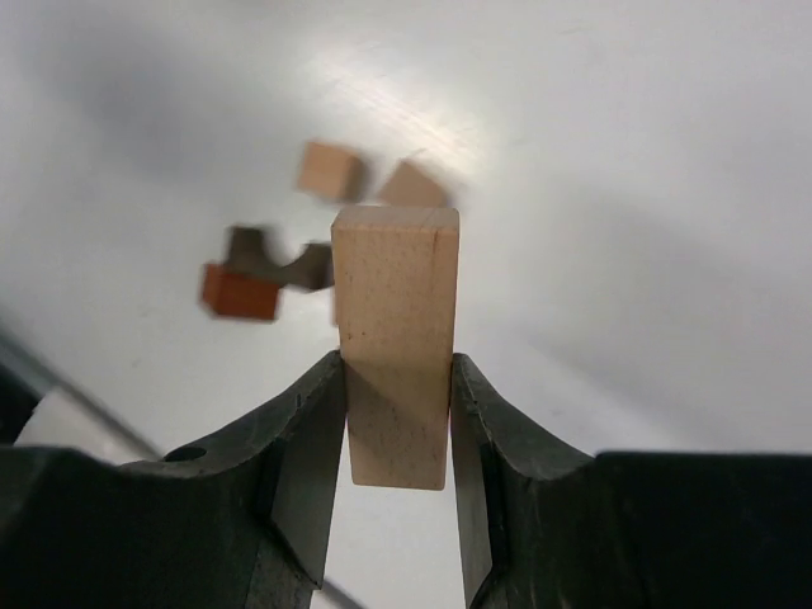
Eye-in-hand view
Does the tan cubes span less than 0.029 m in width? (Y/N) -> N
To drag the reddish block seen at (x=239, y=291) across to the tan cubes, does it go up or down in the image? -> up
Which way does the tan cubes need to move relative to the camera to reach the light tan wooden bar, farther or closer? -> closer
